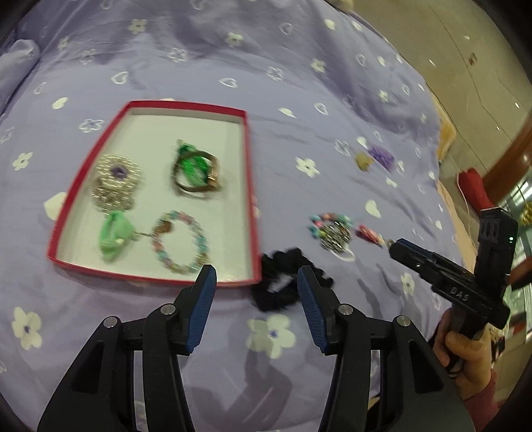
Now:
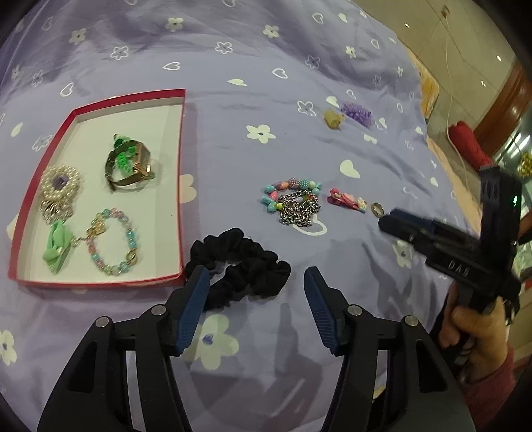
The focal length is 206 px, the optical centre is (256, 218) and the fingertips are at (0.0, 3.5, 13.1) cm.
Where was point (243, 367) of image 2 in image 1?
[298, 358]
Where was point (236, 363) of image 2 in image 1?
[293, 354]
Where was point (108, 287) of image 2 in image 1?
[173, 284]
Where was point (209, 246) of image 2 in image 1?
[278, 259]
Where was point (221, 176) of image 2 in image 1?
[278, 201]
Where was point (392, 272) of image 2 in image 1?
[399, 297]
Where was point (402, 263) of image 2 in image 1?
[407, 291]
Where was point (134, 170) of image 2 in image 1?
[206, 181]
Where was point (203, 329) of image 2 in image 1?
[268, 325]
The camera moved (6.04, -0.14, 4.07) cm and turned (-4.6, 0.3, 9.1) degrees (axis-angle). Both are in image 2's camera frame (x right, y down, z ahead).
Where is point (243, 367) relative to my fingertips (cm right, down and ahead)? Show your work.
Same point in image 1: (298, 358)
Lens distortion: too large to triangulate
Depth ≈ 11.4 cm
Right of the camera ≈ -0.9 cm
Down from the camera ≈ 10.2 cm
Offset = (right, down, depth) - fingertips = (-0.9, 10.2, 11.4) - (0.0, 3.5, 13.1) = (-0.9, 6.7, -1.7) cm
Would closing now pinch that exact spot? no
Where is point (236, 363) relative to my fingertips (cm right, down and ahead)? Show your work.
Same point in image 1: (293, 354)
Lens distortion: too large to triangulate
Depth ≈ 11.4 cm
Right of the camera ≈ -1.4 cm
Down from the camera ≈ 9.8 cm
Offset = (right, down, depth) - fingertips = (-1.4, 9.8, 11.4) - (0.0, 3.5, 13.1) = (-1.4, 6.3, -1.7) cm
Would closing now pinch that exact spot? no
